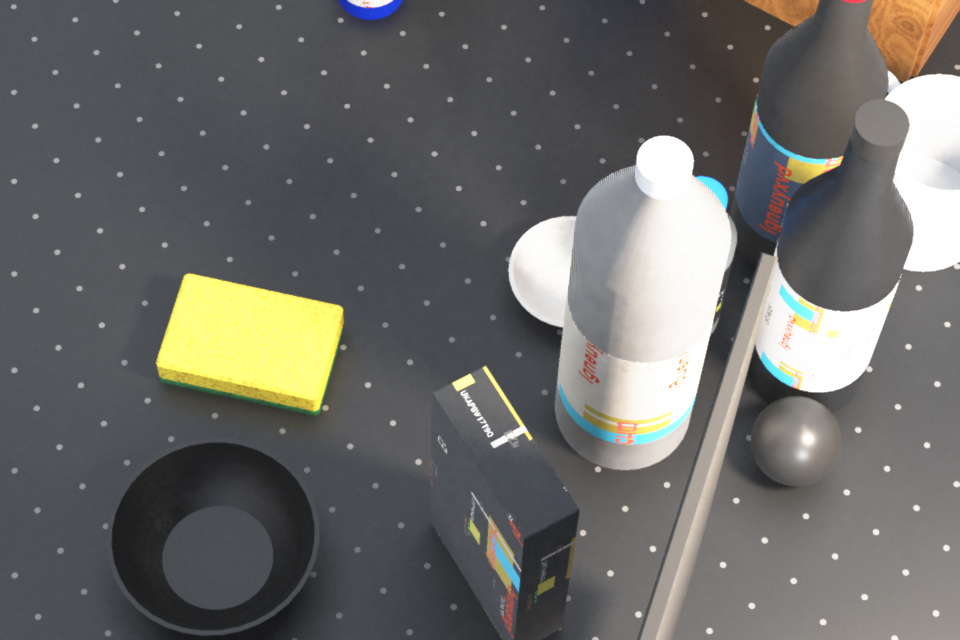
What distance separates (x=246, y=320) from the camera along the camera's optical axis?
5.140 feet

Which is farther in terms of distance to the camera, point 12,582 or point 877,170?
point 12,582

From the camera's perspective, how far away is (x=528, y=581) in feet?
4.56

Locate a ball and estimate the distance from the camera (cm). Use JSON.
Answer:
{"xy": [796, 441], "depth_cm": 150.6}

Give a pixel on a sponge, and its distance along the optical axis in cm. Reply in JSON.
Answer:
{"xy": [251, 344], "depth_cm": 155.9}

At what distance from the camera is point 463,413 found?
1.36 m

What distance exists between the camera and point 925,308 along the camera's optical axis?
161.1 centimetres

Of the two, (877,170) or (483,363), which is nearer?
(877,170)

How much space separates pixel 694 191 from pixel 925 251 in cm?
32.8

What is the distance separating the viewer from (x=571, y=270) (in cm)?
139.9

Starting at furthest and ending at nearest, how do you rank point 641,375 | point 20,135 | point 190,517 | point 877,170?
1. point 20,135
2. point 190,517
3. point 641,375
4. point 877,170

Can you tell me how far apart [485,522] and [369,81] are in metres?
0.41

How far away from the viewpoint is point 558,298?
160.4 centimetres

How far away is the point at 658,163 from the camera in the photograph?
4.251 ft

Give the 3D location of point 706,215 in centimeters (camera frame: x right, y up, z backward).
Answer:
(12.5, 5.7, -133.7)

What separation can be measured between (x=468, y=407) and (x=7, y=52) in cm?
51.5

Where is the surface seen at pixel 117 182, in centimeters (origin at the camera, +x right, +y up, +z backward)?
(-24.5, 9.3, -164.2)

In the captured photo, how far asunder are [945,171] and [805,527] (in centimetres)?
28.3

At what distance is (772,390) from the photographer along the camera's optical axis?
1558 mm
